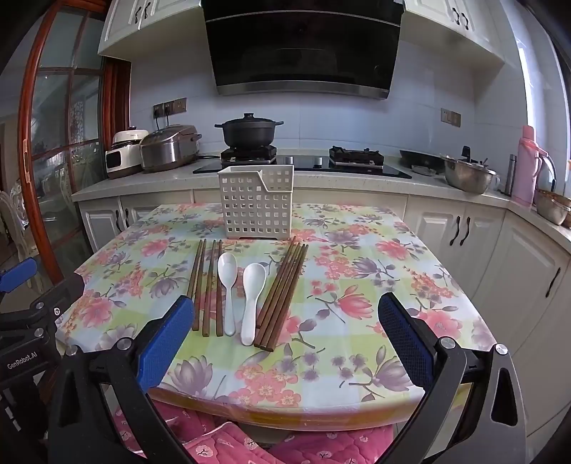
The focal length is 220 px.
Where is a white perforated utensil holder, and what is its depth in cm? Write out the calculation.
Location: (254, 193)
Edge pixels: (221, 201), (291, 202)
Apparent size = √((291 - 221)² + (202 - 201)²) = 70 px
Actual size ≈ 14.2 cm
Distance = focal length × actual size / apparent size = 220 × 14.2 / 70 = 44.6 cm
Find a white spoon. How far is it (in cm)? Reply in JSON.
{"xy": [227, 261], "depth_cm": 35.3}
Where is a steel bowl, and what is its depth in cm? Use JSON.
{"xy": [470, 177], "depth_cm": 56.6}
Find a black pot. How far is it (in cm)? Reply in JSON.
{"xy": [248, 132], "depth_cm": 79.5}
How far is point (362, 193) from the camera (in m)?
0.66
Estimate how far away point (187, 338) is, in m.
0.23
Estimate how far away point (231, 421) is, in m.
0.17
